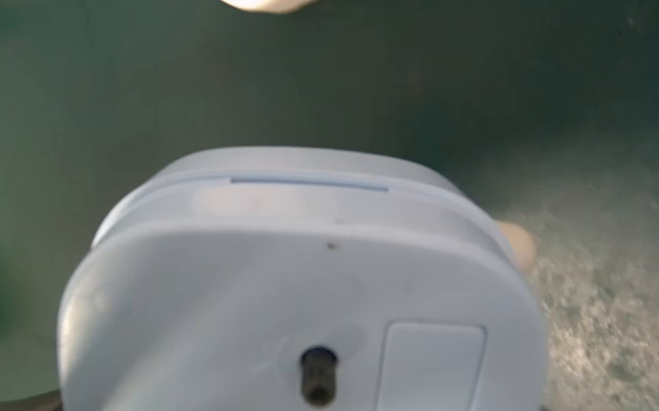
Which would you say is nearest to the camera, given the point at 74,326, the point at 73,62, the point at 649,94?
the point at 74,326

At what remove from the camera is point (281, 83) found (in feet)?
0.671

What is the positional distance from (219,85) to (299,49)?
5.0cm

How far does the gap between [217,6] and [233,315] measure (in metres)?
0.179

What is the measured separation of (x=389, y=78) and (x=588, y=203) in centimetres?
8.7

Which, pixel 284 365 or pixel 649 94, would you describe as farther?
pixel 649 94

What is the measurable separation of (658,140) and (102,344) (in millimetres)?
177

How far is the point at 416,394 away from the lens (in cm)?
8.2

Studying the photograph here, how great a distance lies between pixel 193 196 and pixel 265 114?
0.470ft

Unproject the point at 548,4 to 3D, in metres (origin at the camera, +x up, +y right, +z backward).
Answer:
(0.067, 0.077, -0.157)

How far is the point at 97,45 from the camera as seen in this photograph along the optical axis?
247mm

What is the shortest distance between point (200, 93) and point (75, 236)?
16.1 cm

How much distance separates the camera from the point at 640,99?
0.155 m

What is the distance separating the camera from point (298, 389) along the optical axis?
81 mm

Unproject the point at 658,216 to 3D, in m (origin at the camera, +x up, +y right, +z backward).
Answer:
(-0.003, 0.112, -0.161)

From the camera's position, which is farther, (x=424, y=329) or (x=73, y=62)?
(x=73, y=62)

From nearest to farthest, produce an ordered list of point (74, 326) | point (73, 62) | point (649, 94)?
point (74, 326) → point (649, 94) → point (73, 62)

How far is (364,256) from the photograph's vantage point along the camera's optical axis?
0.238 ft

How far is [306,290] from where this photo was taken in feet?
0.242

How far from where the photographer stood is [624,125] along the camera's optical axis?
158 mm

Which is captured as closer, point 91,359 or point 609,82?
point 91,359

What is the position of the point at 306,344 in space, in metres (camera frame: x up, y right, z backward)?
(-0.023, -0.005, -0.078)

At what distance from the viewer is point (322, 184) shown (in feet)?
0.267
